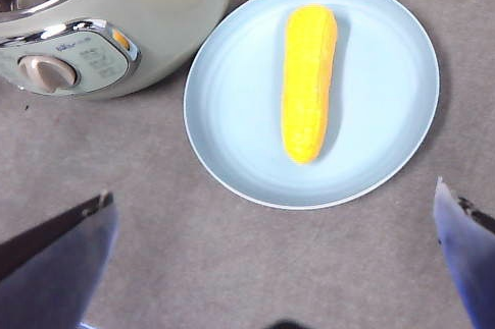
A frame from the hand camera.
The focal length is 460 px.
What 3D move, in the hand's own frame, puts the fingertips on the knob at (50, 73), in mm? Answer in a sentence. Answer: It's 170 mm left, 23 mm down and 218 mm forward in the gripper's frame.
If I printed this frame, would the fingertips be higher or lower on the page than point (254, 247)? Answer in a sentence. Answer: In the frame, the fingertips appear higher than point (254, 247).
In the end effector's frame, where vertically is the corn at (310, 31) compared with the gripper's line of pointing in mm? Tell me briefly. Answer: Shift 5 mm up to line up.
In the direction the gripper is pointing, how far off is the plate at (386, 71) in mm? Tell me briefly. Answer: Roughly 239 mm.
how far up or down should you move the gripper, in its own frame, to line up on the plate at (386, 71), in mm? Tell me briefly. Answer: It's 27 mm down in the gripper's frame.
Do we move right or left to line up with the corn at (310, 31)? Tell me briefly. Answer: That's right.
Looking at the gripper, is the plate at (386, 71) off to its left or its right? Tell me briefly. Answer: I'm going with right.
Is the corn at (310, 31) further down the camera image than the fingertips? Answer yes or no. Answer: No.
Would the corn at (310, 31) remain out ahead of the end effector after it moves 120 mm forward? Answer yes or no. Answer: yes
